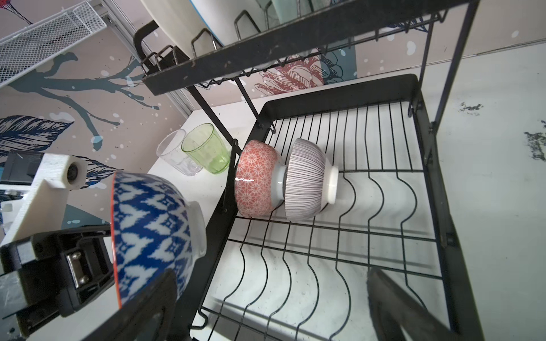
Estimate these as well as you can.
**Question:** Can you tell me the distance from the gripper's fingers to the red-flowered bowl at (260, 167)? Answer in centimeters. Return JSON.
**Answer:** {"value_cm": 17.1}

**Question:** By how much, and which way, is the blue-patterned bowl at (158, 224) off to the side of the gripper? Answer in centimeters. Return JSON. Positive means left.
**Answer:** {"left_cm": 8.3}

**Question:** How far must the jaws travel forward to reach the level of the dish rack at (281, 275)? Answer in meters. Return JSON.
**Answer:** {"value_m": 0.108}

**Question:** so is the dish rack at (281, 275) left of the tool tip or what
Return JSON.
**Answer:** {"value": false}

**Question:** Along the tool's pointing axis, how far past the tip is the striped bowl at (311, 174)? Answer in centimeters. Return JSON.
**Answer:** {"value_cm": 13.8}

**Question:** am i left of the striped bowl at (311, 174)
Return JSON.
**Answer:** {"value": true}

